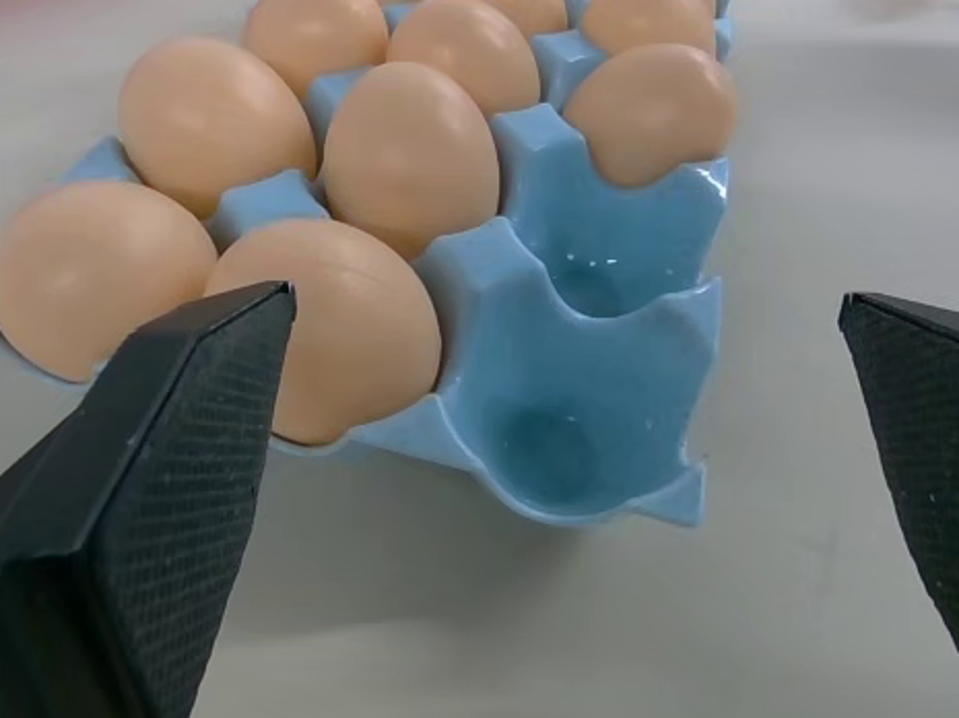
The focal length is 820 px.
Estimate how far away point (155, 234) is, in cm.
14.0
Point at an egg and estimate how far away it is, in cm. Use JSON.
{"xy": [97, 258], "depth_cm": 13.3}
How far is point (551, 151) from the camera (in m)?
0.184
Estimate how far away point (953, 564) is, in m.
0.078
